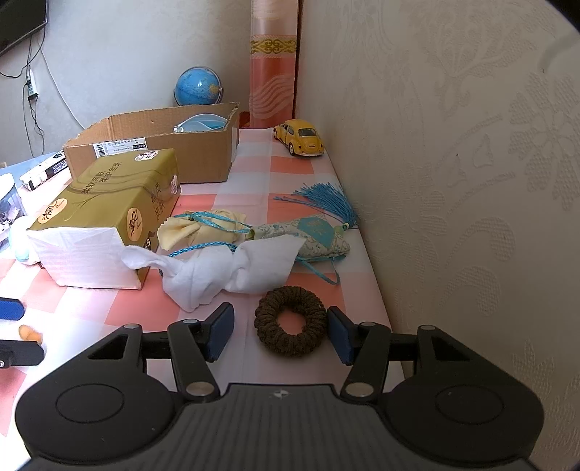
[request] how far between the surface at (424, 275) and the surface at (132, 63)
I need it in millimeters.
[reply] 1418
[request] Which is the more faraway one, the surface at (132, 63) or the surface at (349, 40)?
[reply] surface at (132, 63)
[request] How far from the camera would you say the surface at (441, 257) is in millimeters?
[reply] 126
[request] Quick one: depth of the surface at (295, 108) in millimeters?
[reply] 777
